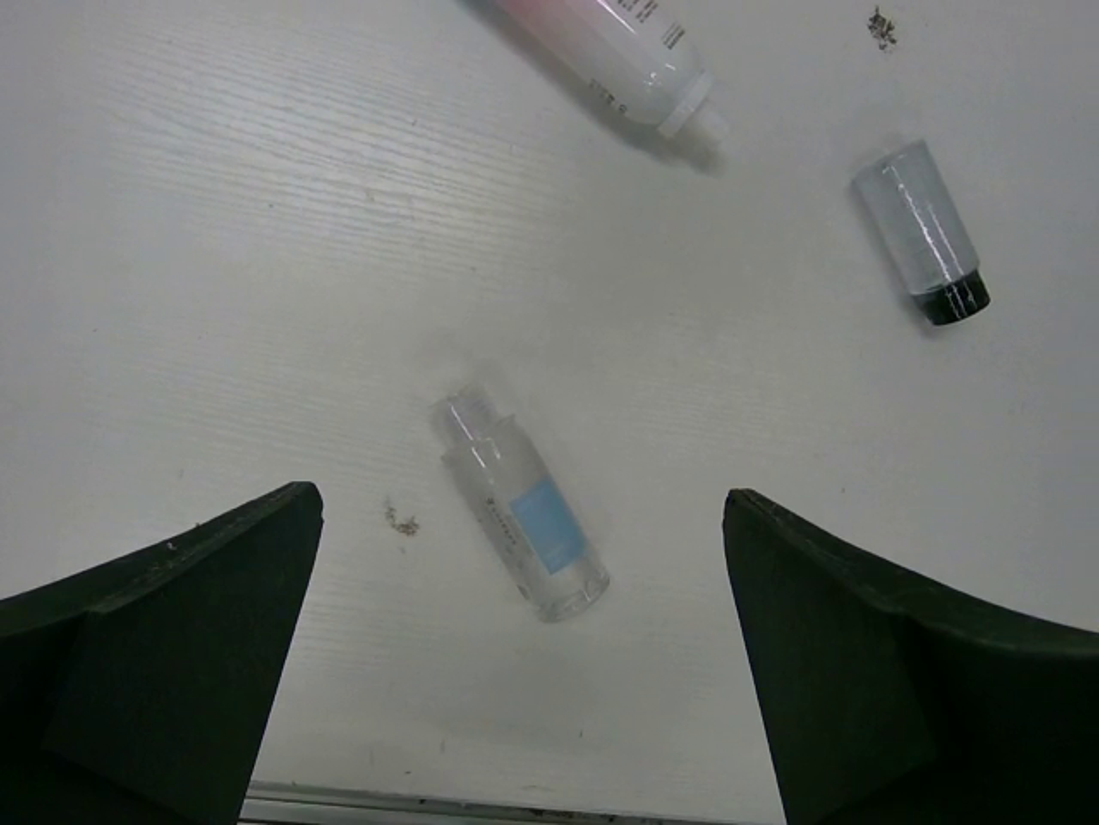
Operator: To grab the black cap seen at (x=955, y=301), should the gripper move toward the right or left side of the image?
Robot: Right
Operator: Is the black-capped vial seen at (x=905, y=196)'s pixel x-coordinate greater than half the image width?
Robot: Yes
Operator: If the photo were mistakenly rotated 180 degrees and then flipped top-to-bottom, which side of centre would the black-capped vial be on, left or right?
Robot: Left
